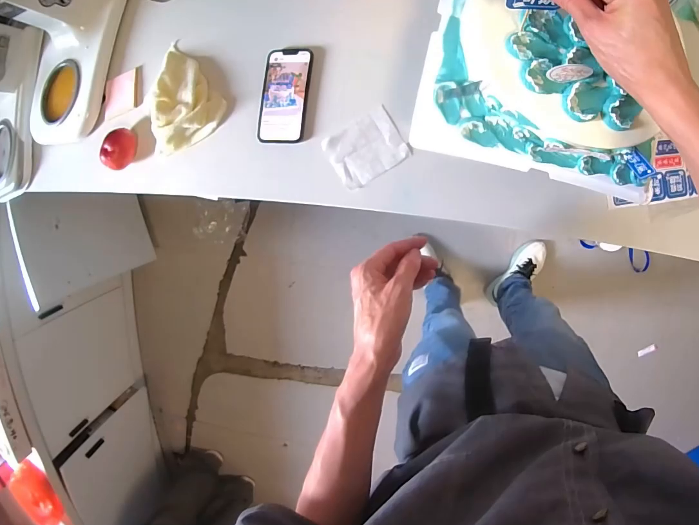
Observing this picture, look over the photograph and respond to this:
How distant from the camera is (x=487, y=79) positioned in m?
0.351

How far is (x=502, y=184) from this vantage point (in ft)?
1.837

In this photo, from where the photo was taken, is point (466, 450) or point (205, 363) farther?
point (205, 363)

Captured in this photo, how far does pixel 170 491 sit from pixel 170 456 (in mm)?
222

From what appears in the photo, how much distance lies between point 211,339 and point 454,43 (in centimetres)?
146.1

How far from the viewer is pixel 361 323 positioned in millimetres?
392

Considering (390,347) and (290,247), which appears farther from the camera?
(290,247)

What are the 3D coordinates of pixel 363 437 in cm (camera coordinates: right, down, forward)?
(0.8, 17.6, 37.7)

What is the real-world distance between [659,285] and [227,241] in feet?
5.728

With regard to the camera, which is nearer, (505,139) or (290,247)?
(505,139)

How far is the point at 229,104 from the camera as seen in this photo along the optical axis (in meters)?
0.579

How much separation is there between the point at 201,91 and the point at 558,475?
26.85 inches

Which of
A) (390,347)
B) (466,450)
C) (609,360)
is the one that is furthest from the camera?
(609,360)

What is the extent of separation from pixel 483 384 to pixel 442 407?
0.057m

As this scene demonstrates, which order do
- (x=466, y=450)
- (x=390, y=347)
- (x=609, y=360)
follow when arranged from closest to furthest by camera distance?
(x=466, y=450)
(x=390, y=347)
(x=609, y=360)

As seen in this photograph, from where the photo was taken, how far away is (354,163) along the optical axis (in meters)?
0.578

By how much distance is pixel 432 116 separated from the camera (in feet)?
1.365

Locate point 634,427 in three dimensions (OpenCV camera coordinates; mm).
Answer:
(371, 224, 396)

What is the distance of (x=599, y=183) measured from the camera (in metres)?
0.401

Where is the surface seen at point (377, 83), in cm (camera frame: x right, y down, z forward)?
(3.1, -27.0, 55.6)

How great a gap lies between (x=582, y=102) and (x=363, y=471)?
43.5 cm

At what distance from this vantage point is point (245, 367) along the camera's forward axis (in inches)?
61.12

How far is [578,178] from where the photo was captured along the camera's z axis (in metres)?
0.404
